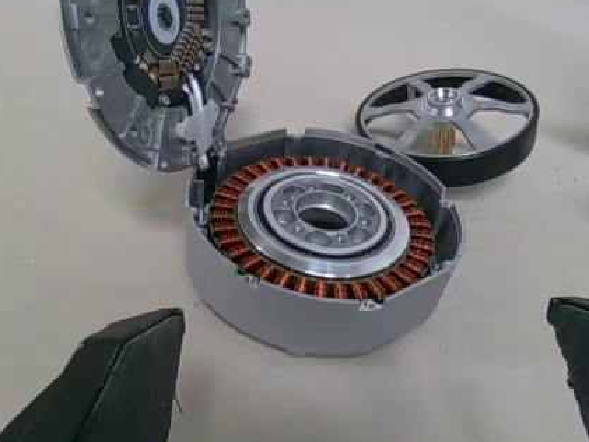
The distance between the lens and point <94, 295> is 17 centimetres.
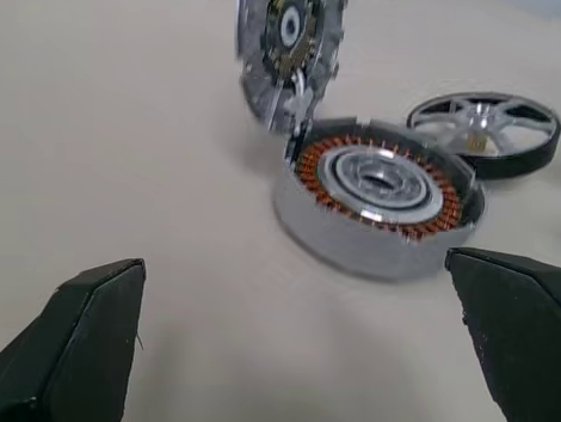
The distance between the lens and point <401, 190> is 22 centimetres.
